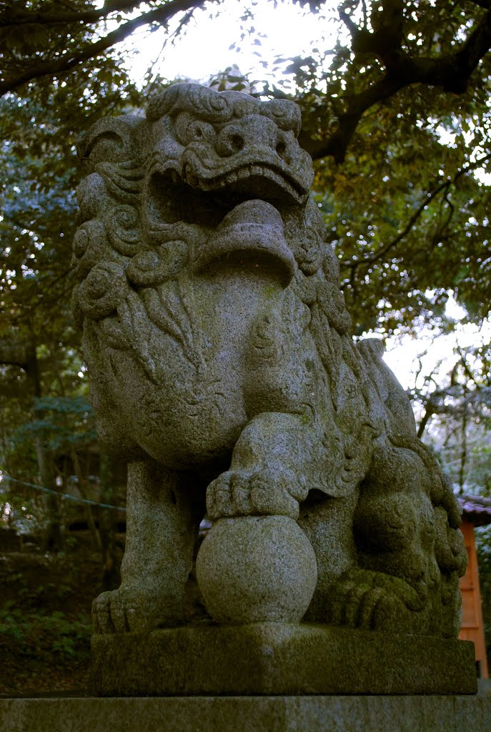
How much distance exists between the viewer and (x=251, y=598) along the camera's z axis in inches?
88.7

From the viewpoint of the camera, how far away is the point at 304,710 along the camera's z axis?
2.04 meters

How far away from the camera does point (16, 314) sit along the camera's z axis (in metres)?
9.63

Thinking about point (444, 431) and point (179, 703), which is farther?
point (444, 431)

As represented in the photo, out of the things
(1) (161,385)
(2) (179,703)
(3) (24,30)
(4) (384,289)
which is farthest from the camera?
(4) (384,289)

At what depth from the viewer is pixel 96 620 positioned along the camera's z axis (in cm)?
275

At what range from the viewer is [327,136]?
760 centimetres

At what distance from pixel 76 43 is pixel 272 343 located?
5.06 metres

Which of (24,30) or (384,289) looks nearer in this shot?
(24,30)

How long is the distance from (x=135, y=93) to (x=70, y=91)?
2.07ft

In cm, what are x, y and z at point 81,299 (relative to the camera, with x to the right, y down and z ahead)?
(-59, -24, 283)

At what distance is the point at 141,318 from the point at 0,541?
9.98 metres

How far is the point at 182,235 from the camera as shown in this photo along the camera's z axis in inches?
113

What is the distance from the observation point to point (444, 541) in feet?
10.4

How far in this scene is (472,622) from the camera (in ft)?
28.2

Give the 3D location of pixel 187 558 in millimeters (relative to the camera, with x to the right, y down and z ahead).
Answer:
(-218, 724, 2957)

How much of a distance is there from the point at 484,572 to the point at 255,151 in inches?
404

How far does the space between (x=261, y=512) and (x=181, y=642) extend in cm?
46

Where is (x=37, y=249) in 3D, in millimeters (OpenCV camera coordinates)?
(-2360, -1326, 8922)

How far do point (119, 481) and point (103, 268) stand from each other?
10453mm

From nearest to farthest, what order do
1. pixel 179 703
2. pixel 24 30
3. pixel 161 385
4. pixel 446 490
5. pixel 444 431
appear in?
1. pixel 179 703
2. pixel 161 385
3. pixel 446 490
4. pixel 24 30
5. pixel 444 431

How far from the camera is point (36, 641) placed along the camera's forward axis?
7.19 m

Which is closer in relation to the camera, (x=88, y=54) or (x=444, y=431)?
(x=88, y=54)
